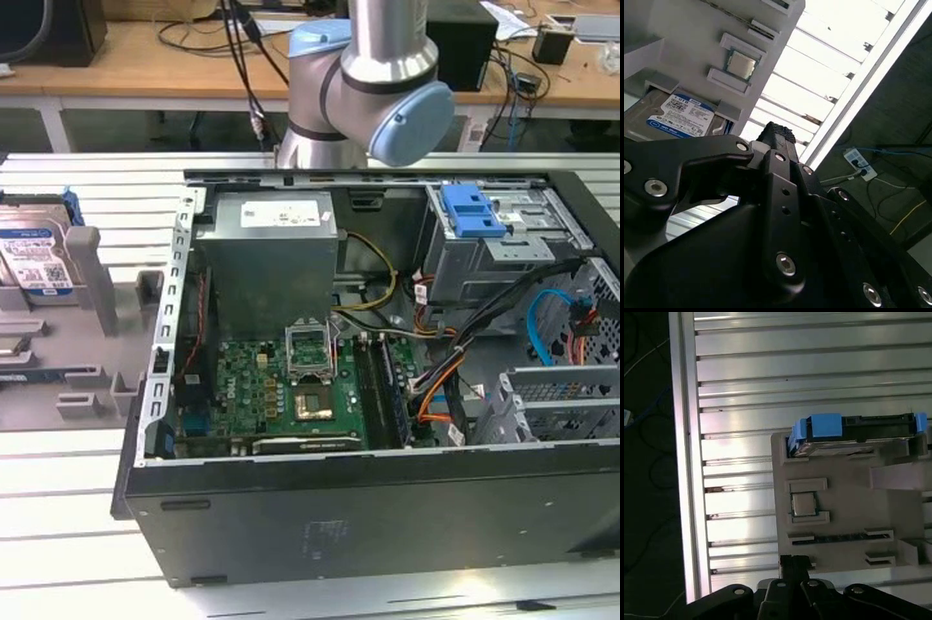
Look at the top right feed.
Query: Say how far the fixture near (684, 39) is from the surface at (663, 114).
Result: 4.3 inches
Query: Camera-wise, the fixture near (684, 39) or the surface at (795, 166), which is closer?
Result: the surface at (795, 166)
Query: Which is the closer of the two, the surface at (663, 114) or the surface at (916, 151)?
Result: the surface at (663, 114)
